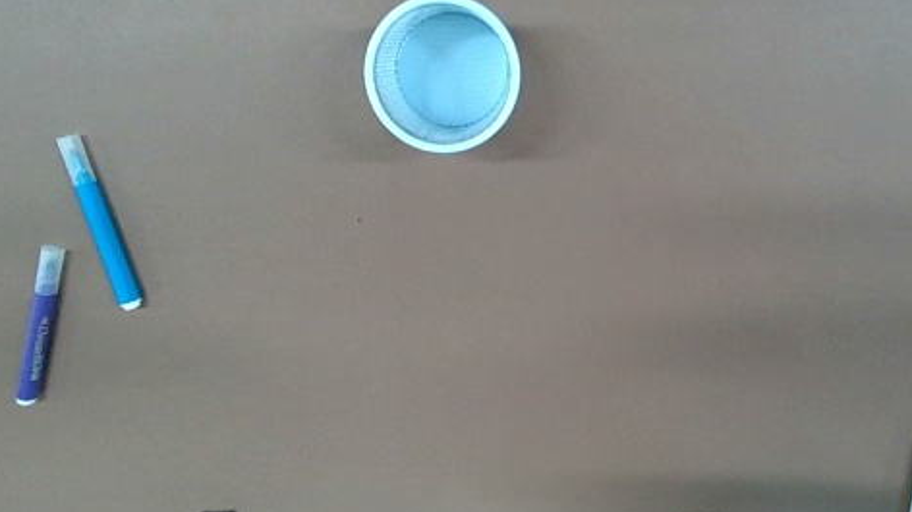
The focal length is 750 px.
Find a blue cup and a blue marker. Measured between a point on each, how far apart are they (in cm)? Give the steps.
Blue cup: at (443, 74), depth ≈ 51.8 cm
Blue marker: at (91, 196), depth ≈ 53.7 cm
Difference across the image ≈ 27.0 cm
Depth difference = 53.7 − 51.8 = 1.9 cm
Straight-line distance = √(difference across the image² + depth difference²) = √(27.0² + 1.9²) = 27.1 cm
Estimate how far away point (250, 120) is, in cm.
53.2
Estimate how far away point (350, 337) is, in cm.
57.6
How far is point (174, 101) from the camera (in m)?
0.53
